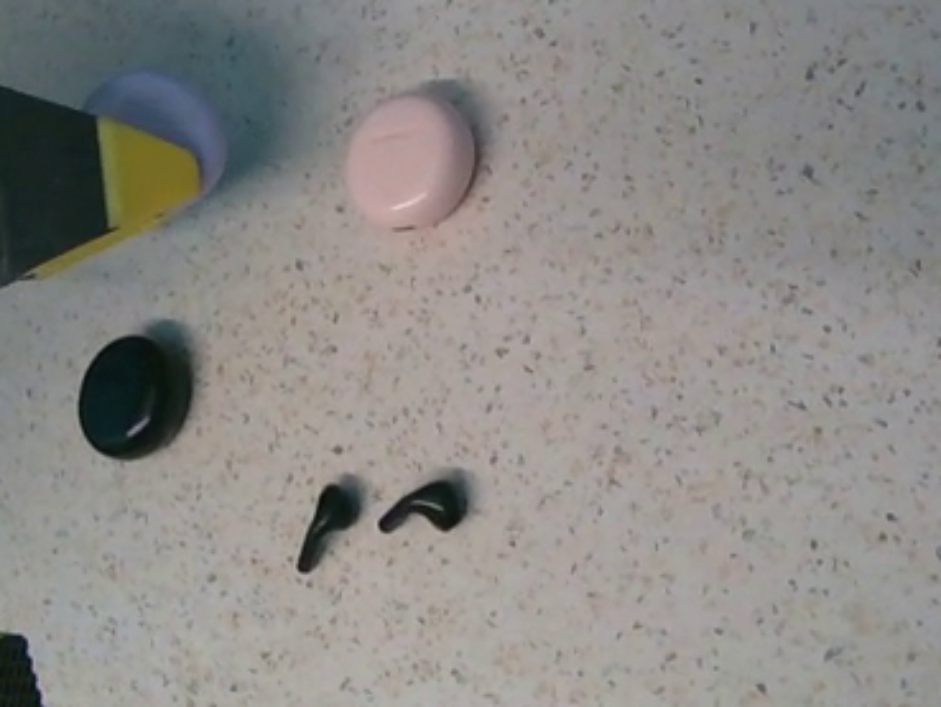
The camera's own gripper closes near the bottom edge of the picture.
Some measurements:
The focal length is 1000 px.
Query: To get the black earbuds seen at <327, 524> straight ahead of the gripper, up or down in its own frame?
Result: The gripper should go down.
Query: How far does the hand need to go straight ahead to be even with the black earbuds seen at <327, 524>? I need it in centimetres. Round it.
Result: Approx. 20 cm.
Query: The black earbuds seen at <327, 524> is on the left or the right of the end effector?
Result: Pretty sure it's left.
